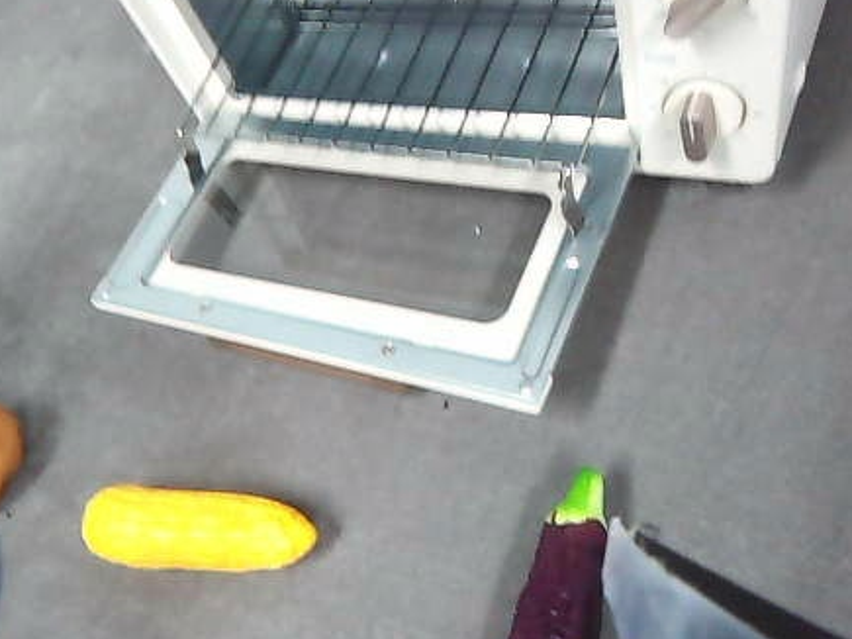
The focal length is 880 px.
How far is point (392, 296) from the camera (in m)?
0.532
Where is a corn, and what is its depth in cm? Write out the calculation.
Position in the image: (153, 528)
Edge pixels: (82, 522), (315, 540)
Span in the image = √((315 - 82)² + (540 - 522)²) = 234 px
True span ≈ 13.0 cm
Distance from the camera = focal length · true span / span in the image = 880 · 13.0 / 234 = 48.9 cm
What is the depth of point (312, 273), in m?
0.561
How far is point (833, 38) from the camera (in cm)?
50.7
